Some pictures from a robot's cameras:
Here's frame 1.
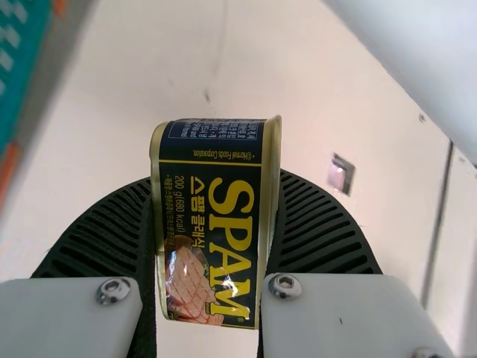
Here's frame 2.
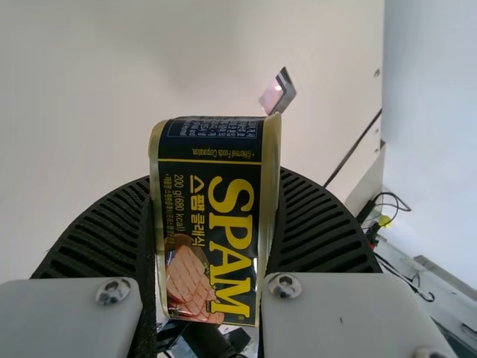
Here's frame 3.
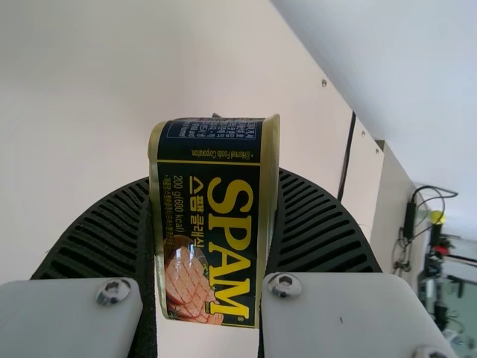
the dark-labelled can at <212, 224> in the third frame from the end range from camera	10.8 centimetres
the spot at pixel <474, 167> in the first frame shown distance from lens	82.1 centimetres
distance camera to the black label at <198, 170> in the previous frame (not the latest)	10.4 centimetres
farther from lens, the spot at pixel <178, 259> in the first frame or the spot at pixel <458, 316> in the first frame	the spot at pixel <458, 316> in the first frame
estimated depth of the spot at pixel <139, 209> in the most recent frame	10.6 centimetres
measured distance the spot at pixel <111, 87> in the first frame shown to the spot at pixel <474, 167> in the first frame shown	96.9 centimetres
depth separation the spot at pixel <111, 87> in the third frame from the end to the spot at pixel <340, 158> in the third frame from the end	19.8 centimetres
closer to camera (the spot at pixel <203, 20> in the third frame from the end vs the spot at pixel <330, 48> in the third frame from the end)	the spot at pixel <203, 20> in the third frame from the end
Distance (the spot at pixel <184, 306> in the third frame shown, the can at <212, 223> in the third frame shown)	4.0 centimetres
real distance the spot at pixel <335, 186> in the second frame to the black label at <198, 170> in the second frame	72.9 centimetres
